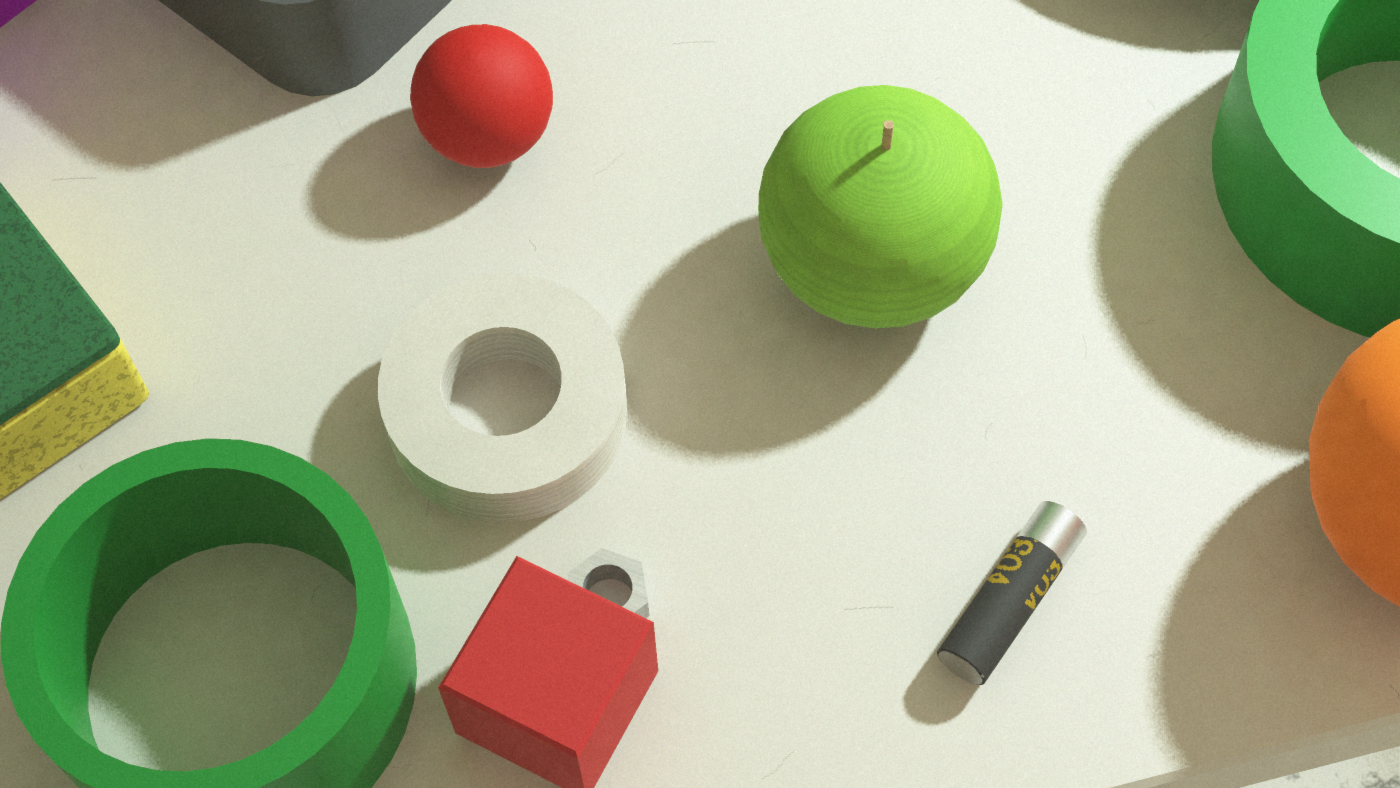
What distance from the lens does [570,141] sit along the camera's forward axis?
2.070ft

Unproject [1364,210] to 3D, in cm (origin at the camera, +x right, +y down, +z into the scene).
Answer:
(17.0, -4.7, 56.1)

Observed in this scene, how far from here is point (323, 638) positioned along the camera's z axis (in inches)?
22.24

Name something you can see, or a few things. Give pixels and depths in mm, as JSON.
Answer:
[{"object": "ball", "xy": [481, 96], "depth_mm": 595}, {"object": "battery", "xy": [1012, 592], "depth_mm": 552}]

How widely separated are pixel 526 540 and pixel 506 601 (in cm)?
4.9

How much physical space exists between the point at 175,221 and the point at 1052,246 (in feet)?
0.811

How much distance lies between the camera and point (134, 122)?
2.086 feet

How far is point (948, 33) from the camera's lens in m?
0.645

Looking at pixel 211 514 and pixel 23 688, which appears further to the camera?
pixel 211 514

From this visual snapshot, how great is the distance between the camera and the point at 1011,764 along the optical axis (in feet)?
1.796

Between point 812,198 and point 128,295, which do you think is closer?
point 812,198

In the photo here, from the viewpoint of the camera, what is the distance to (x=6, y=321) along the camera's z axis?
564 millimetres

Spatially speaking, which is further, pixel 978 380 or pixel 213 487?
pixel 978 380

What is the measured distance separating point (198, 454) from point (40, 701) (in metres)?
0.070

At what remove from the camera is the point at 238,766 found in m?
0.501

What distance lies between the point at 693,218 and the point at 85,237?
0.563 ft

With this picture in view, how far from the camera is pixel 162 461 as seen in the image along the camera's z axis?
0.535 metres

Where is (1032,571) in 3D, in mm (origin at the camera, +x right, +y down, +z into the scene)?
(84, 45, 555)
